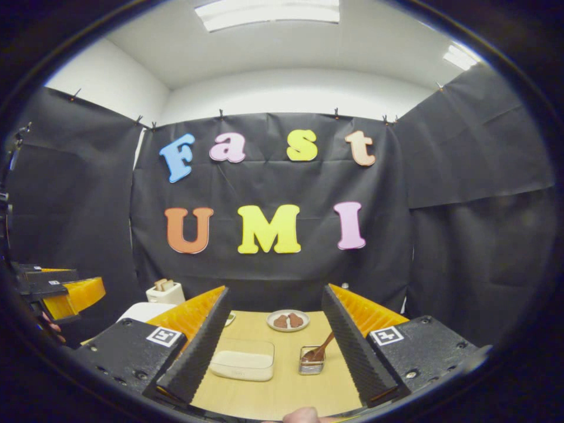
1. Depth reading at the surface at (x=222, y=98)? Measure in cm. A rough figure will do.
148
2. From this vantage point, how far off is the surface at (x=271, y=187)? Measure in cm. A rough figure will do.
114
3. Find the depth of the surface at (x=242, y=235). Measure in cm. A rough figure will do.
108
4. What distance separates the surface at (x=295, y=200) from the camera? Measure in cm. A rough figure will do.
114
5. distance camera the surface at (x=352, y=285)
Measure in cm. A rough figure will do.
101
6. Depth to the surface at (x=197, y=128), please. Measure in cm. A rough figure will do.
113
